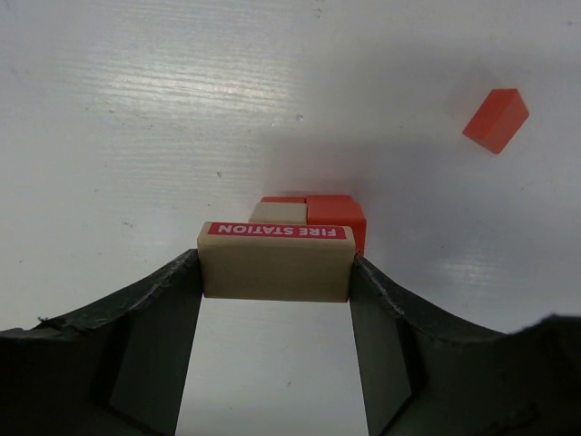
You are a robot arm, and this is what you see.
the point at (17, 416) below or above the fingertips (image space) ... below
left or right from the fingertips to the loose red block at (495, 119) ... right
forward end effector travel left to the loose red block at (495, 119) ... 82 millimetres
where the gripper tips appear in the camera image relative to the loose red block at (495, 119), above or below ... below
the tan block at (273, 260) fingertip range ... 12 millimetres
